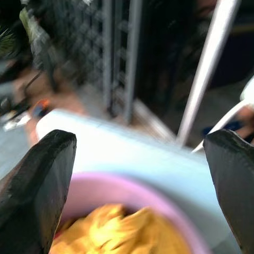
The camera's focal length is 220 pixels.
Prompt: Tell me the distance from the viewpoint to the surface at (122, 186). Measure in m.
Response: Approx. 0.315 meters.

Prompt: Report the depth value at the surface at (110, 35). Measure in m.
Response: Approx. 0.970 meters.

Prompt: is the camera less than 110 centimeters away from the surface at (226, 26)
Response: Yes.

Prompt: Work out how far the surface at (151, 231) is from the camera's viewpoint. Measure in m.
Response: Approx. 0.269 meters.

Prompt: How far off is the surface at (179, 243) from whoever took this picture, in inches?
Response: Approx. 10.1 inches.

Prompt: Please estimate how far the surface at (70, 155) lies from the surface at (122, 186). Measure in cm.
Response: Approx. 23.9 centimeters.

